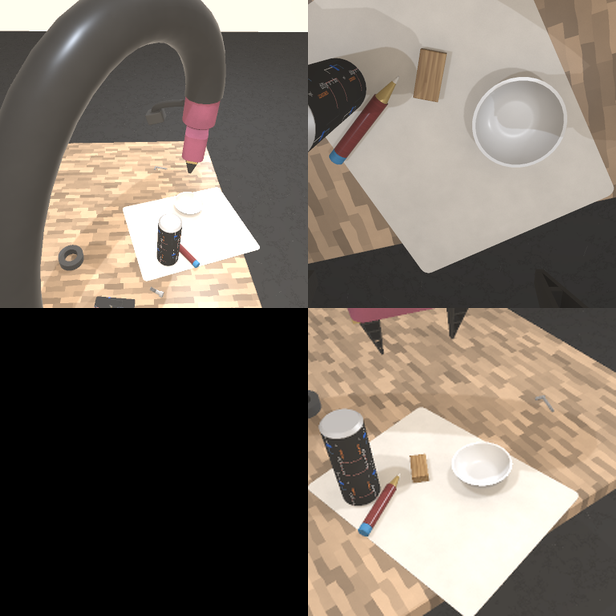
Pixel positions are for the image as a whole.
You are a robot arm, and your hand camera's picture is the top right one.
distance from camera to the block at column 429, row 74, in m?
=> 0.296
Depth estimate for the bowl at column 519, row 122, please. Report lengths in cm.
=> 32.5
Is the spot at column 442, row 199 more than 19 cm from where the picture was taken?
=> yes
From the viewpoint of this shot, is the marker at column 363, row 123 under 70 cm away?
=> yes
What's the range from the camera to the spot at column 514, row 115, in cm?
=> 32.2
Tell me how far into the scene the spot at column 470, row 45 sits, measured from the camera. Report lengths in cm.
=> 30.1
